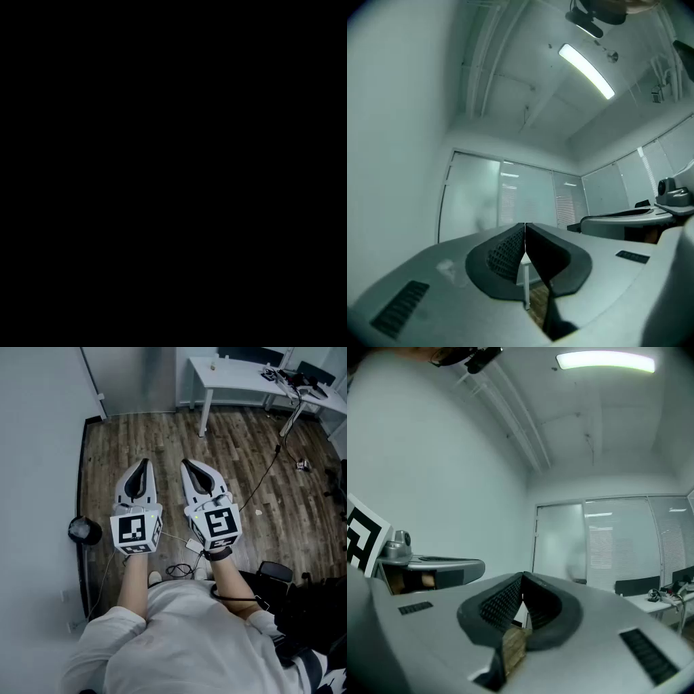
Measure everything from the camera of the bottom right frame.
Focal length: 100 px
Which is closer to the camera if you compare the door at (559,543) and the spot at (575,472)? The door at (559,543).
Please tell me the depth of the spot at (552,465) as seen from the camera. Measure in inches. ~91.4 in.
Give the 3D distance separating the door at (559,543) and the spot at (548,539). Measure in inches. ~9.2 in.
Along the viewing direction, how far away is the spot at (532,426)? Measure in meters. ~1.431 m.
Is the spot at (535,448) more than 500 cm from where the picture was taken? No.
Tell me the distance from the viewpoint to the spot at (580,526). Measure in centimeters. ~159.9 cm.
